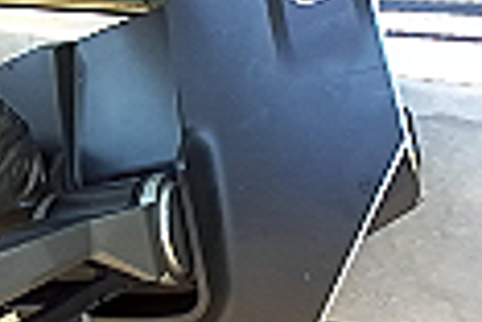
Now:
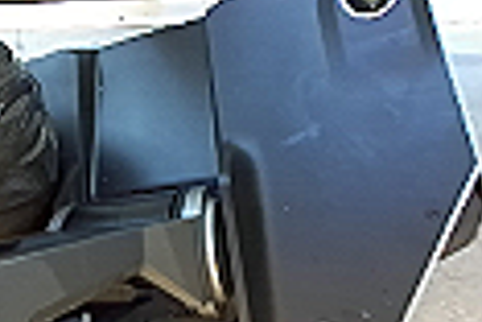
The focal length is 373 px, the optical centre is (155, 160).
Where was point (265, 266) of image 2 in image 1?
[215, 259]
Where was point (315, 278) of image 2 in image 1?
[256, 271]
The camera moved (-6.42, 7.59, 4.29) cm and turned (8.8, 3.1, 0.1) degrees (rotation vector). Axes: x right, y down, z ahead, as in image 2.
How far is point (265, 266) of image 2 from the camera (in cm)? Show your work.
Same point in image 1: (215, 259)
Lens distortion: small
Corrected for the turn = (215, 259) rotated by (-8.8, -3.1, -0.1) degrees = (197, 322)
Shift in x = 197 - 265 = -68 px
Pixels from centre = 197 - 155 = 42 px
Depth = (focal length * move right - pixels from centre * move ahead) / shift = (373 * (-6.42) - 42 * 4.29) / (-68) = (-2394.66 - 180.18) / (-68) = -2574.84 / (-68) = 37.9 cm
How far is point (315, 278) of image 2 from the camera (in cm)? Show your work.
Same point in image 1: (256, 271)
Lens distortion: small
Corrected for the turn = (256, 271) rotated by (-8.8, -3.1, -0.1) degrees = (240, 335)
Shift in x = 240 - 315 = -75 px
Pixels from centre = 240 - 155 = 85 px
Depth = (focal length * move right - pixels from centre * move ahead) / shift = (373 * (-6.42) - 85 * 4.29) / (-75) = (-2394.66 - 364.65) / (-75) = -2759.31 / (-75) = 36.8 cm
